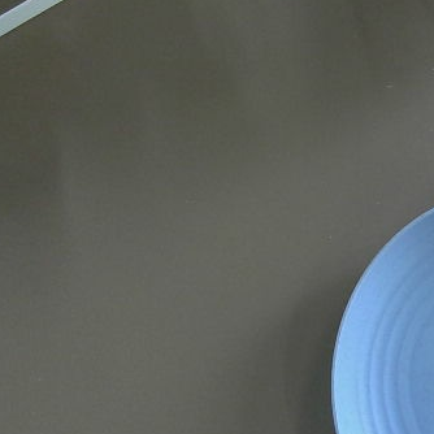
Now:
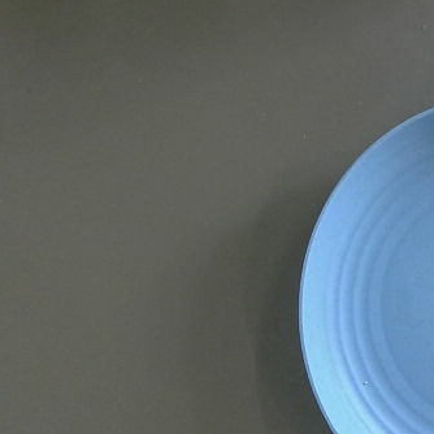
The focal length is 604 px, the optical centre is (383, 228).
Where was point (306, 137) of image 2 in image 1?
[332, 237]
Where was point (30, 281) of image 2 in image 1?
[98, 384]
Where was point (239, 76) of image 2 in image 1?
[271, 189]
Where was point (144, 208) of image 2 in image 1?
[194, 312]
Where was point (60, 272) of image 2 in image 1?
[123, 375]
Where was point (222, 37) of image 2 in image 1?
[255, 156]
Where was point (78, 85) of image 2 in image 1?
[135, 209]
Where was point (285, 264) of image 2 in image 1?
[319, 354]
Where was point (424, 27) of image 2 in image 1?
[431, 130]
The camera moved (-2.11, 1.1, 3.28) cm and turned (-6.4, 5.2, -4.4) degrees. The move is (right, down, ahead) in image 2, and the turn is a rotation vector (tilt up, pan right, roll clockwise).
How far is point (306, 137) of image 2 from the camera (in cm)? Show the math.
Same point in image 1: (332, 237)
Lens distortion: small
Without the rotation = (332, 237) rotated by (6.4, -5.2, 4.4) degrees = (278, 163)
Disparity in x = 278 - 306 = -28 px
Pixels from centre = 278 - 383 = -105 px
Depth = (focal length · move right - pixels from centre · move ahead) / disparity = (604 · (-2.11) - (-105) · 3.28) / (-28) = (-1274.44 - (-344.4)) / (-28) = -930.04 / (-28) = 33.2 cm
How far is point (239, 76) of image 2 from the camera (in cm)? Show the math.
Same point in image 1: (271, 189)
Lens distortion: small
Without the rotation = (271, 189) rotated by (6.4, -5.2, 4.4) degrees = (217, 108)
Disparity in y = 108 - 76 = 32 px
Pixels from centre = 108 - 228 = -120 px
Depth = (focal length · move down - pixels from centre · move ahead) / disparity = (604 · 1.1 - (-120) · 3.28) / 32 = (664.4 - (-393.6)) / 32 = 1058 / 32 = 33.1 cm
